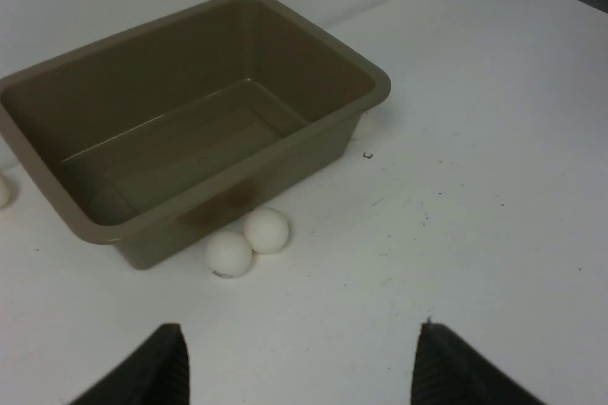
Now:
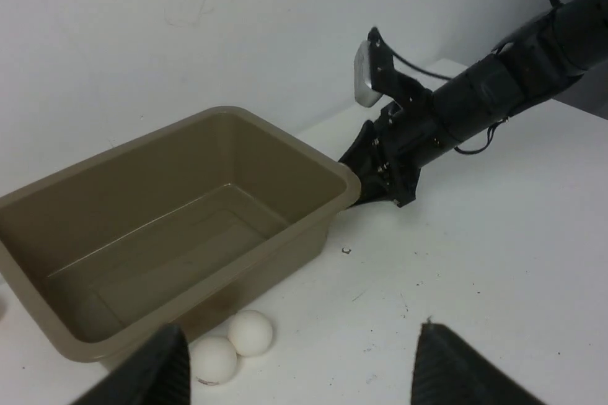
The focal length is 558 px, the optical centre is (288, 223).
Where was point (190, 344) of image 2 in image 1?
[205, 238]
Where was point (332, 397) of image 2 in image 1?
[345, 297]
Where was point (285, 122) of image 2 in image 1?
[311, 16]
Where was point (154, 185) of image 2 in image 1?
[170, 74]
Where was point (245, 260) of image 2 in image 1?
[266, 154]
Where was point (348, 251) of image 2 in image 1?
[369, 155]
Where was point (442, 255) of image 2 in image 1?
[466, 165]
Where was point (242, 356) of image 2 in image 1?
[257, 252]
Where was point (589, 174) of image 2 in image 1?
out of view
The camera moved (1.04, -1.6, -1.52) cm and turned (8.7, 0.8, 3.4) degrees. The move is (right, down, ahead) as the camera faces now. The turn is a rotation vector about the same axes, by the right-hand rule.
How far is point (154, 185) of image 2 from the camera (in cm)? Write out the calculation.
In image 1: (170, 74)
Lens distortion: small
With the camera's turn undone = (170, 74) rotated by (-8.7, -0.8, -3.4) degrees = (159, 169)
Shift in y = 169 - 185 = -16 px
Pixels from centre = 169 - 223 = -54 px
Depth = (focal length * move down - pixels from centre * move ahead) / shift = (558 * (-1.6) - (-54) * (-1.52)) / (-16) = (-892.8 - 82.08) / (-16) = -974.88 / (-16) = 60.9 cm
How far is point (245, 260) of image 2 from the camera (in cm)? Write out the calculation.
In image 1: (266, 154)
Lens distortion: small
With the camera's turn undone = (266, 154) rotated by (-8.7, -0.8, -3.4) degrees = (257, 241)
Shift in y = 241 - 260 = -19 px
Pixels from centre = 241 - 223 = 18 px
Depth = (focal length * move down - pixels from centre * move ahead) / shift = (558 * (-1.6) - 18 * (-1.52)) / (-19) = (-892.8 - (-27.36)) / (-19) = -865.44 / (-19) = 45.5 cm
